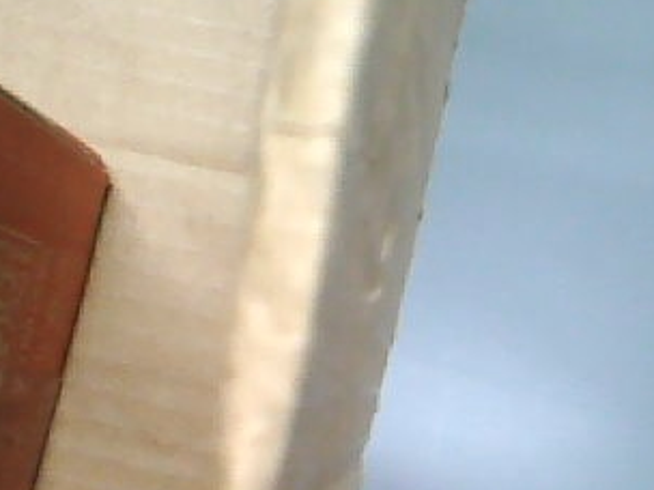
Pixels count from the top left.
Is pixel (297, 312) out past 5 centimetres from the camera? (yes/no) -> Yes.
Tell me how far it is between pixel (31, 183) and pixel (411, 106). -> Around 11.0 centimetres.
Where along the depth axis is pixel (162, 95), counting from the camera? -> Around 28.2 centimetres.
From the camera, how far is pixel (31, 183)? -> Around 22.7 centimetres.
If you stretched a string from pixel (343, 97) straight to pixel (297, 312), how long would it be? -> Around 1.9 centimetres.
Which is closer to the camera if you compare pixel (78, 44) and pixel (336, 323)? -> Pixel (336, 323).
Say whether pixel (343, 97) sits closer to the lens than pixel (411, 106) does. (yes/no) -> Yes.
